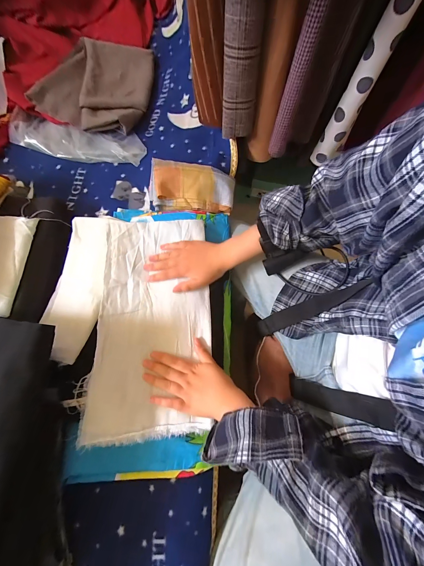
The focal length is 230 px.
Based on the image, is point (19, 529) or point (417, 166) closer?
point (417, 166)

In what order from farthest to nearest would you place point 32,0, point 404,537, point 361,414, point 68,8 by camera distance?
point 68,8, point 32,0, point 361,414, point 404,537

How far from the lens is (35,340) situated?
286 mm

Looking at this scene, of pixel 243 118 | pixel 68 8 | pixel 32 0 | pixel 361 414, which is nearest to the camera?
pixel 361 414

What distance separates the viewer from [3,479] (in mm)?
298

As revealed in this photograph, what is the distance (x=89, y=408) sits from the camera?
343 millimetres

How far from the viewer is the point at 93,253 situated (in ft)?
1.488

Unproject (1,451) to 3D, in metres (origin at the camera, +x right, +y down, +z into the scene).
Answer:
(-0.279, 0.223, 0.307)

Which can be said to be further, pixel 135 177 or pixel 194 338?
pixel 135 177

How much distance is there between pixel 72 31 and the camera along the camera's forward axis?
61.9 cm

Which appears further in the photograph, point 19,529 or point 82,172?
point 82,172

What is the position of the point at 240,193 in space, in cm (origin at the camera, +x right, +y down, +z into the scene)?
(13.2, -41.2, 106.3)

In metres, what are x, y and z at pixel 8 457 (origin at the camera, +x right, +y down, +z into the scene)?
(-0.271, 0.232, 0.308)

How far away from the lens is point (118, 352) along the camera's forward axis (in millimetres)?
398

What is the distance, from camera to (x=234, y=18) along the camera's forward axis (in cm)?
33.7

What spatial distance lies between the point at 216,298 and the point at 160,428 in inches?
15.28

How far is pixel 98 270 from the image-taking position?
17.24 inches

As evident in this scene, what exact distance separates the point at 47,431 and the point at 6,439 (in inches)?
1.78

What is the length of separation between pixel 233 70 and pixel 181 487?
707 mm

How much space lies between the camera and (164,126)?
0.591m

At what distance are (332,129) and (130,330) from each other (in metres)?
0.598

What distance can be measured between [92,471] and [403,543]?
37.2 cm

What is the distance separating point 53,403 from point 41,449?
0.193 feet
